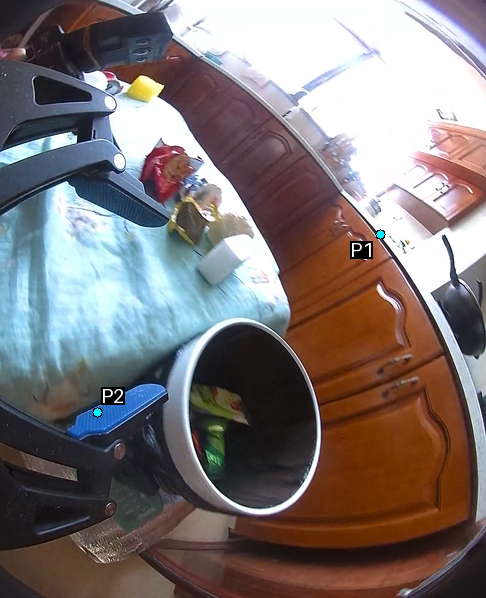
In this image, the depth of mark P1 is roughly 78.6 centimeters.
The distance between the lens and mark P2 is 7.1 centimeters.
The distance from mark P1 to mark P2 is 104.3 centimeters.
